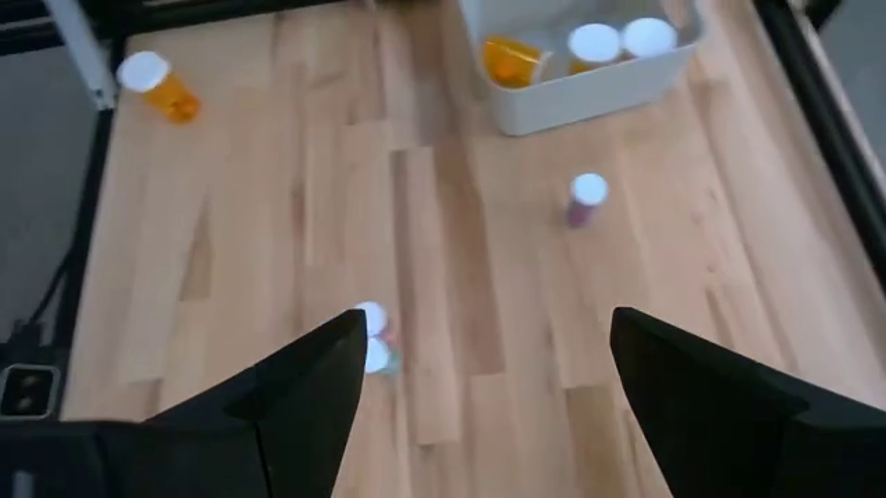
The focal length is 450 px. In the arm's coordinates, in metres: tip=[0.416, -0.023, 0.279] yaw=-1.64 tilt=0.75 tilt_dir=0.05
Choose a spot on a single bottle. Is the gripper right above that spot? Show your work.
Single bottle: at (589, 194)
Where the gripper would land: (502, 401)
Offset right in the picture: about 0.075 m
Offset up in the picture: about 0.153 m
Picture right, in the arm's axes = (cos(yaw), sin(yaw)) = (cos(-1.64), sin(-1.64)) = (-0.069, -0.998)
Picture up, in the arm's axes = (-sin(yaw), cos(yaw)) = (0.998, -0.069)
Move = offset right * picture right + offset up * picture up = 0.075 * (-0.069, -0.998) + 0.153 * (0.998, -0.069) = (0.148, -0.085) m
Target = tip + move = (0.416, -0.023) + (0.148, -0.085) = (0.564, -0.108) m
Distance to move = sqrt(0.148^2 + (-0.085)^2) = 0.171 m
Lined up (within 0.02 m)? 0.171 >= 0.02, so no
